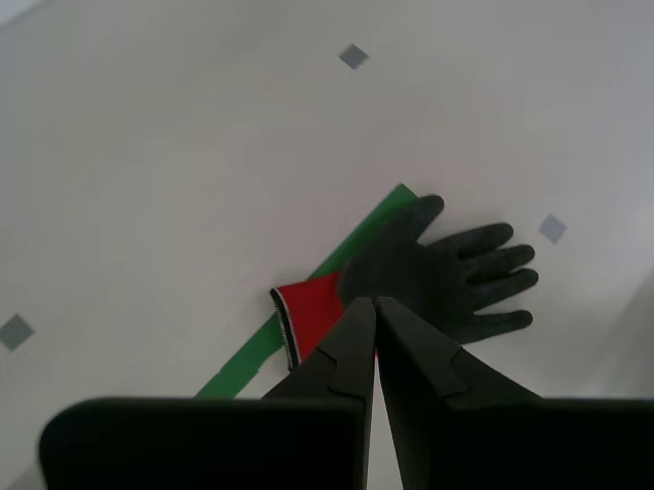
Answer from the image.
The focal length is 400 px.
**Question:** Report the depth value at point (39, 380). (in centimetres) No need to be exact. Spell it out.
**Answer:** thirty-two centimetres

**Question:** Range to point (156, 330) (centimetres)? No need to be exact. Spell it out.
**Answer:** thirty-four centimetres

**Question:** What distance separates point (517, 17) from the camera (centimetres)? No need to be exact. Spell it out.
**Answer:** forty-five centimetres

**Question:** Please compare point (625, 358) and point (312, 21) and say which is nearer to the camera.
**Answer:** point (625, 358)

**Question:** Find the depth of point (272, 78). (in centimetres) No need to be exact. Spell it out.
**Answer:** forty-one centimetres

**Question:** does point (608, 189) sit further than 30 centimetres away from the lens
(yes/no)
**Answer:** yes

